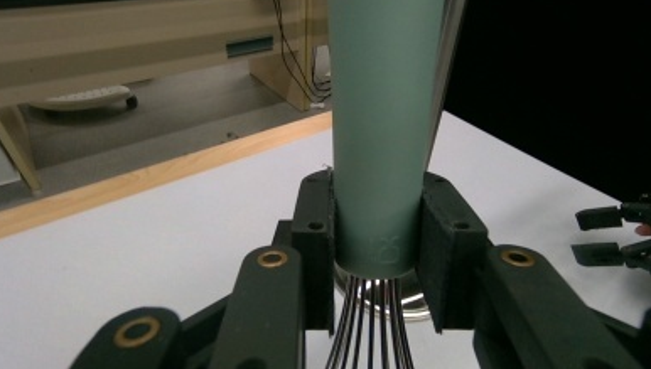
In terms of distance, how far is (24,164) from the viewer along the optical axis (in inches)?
49.88

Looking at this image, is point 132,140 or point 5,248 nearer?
point 5,248

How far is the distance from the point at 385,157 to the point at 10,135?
61.48 inches

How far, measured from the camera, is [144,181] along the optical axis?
494mm

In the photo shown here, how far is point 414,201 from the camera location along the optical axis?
9.2 cm

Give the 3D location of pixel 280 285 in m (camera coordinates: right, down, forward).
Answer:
(-0.008, 0.018, 0.065)

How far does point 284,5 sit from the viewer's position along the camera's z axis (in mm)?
1473

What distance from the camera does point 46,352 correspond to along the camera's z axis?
0.304 m

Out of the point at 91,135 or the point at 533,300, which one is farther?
the point at 91,135

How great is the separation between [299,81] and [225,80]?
1.893 feet

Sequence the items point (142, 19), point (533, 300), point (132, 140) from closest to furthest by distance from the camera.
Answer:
1. point (533, 300)
2. point (142, 19)
3. point (132, 140)

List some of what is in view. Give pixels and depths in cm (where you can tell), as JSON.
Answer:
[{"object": "green handle", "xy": [381, 130], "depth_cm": 8.1}, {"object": "wires", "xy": [368, 331]}]

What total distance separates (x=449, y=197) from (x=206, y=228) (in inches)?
14.37

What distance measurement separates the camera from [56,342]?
311 millimetres

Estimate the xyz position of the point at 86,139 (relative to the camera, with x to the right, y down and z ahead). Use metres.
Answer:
(-1.031, -0.198, 1.596)

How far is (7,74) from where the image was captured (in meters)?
1.139

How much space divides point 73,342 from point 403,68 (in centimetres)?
36.3

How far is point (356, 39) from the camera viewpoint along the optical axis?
0.243 ft
